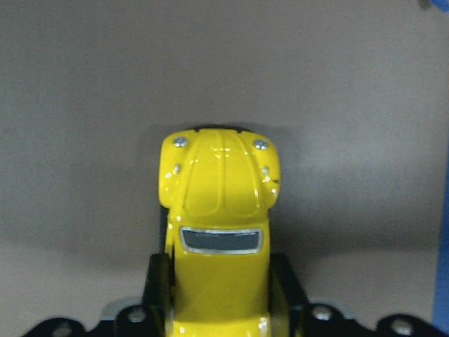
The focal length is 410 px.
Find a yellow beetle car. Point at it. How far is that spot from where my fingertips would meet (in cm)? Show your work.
Where the fingertips would meet: pixel (222, 274), depth ≈ 16.0 cm
Yellow beetle car: pixel (218, 171), depth ≈ 14.9 cm
Ahead = object depth − fingertip depth = 14.9 − 16.0 = -1.1 cm
Right of the fingertips ≈ -0.2 cm
Down from the fingertips ≈ -4.2 cm
Distance = √(ahead² + right² + down²) = √((-1.1)² + (-0.2)² + (-4.2)²) = 4.3 cm
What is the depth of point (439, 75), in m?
0.18
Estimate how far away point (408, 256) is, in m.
0.19
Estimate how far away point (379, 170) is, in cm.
18.4
